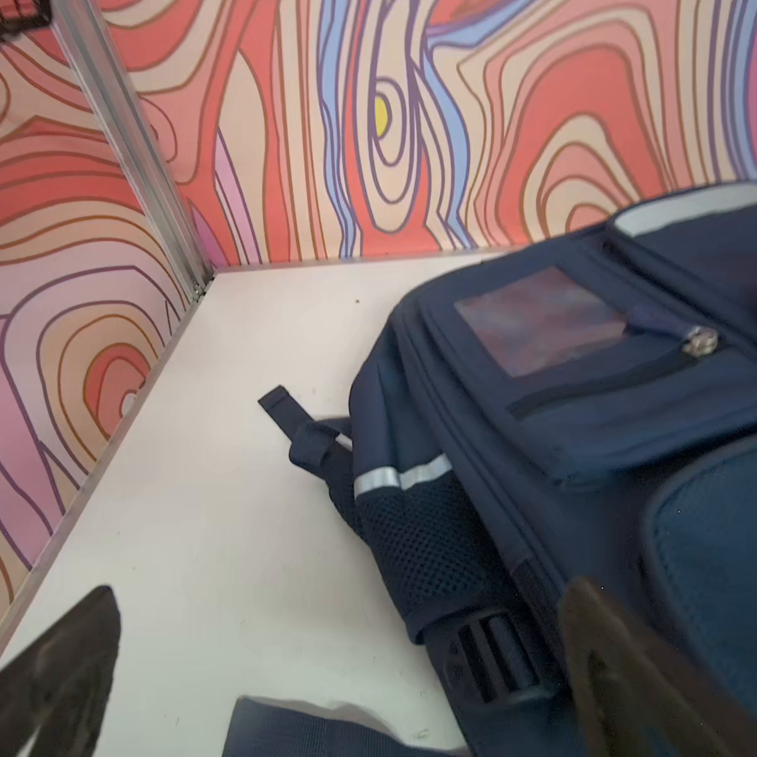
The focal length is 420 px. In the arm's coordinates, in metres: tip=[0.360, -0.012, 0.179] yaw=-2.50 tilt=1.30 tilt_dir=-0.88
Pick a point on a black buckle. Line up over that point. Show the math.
Black buckle: at (489, 656)
Spot straight below the gripper: (382, 743)
Error right in the image: about 0.050 m
Error up in the image: about 0.017 m
Image right, in the arm's axes = (cos(yaw), sin(yaw)) = (cos(-2.50), sin(-2.50)) = (-0.801, -0.598)
Image up, in the arm's axes = (-sin(yaw), cos(yaw)) = (0.598, -0.801)
Move = error right * image right + error up * image up = 0.050 * (-0.801, -0.598) + 0.017 * (0.598, -0.801) = (-0.030, -0.044) m
Goal = tip + move = (0.360, -0.012) + (-0.030, -0.044) = (0.330, -0.056) m
Distance to move = sqrt((-0.030)^2 + (-0.044)^2) = 0.053 m
Already lined up (within 0.02 m)? 0.053 >= 0.02, so no
